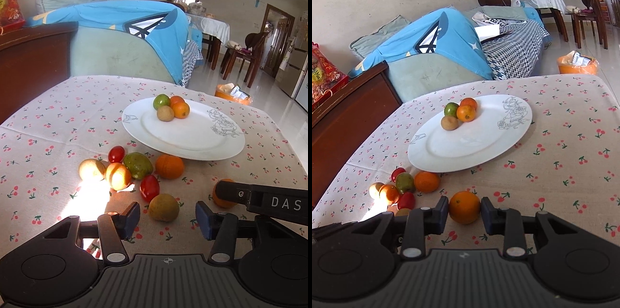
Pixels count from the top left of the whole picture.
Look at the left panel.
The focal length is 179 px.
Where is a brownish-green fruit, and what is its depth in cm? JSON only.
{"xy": [165, 207], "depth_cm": 16.1}
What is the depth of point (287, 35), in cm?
283.3
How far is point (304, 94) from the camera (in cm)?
203.7
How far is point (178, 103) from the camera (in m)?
0.30
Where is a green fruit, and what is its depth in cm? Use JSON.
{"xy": [138, 165], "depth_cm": 19.4}
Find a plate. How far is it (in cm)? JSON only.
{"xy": [236, 147], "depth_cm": 25.5}
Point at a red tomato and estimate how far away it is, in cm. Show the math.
Position in the image: (150, 188)
Endpoints: (141, 195), (157, 180)
Apparent size = sqrt((157 - 141)**2 + (195 - 180)**2) = 22 px
True size ~ 2.3 cm
Distance = focal length * true size / apparent size = 179 * 2.3 / 22 = 18.7 cm
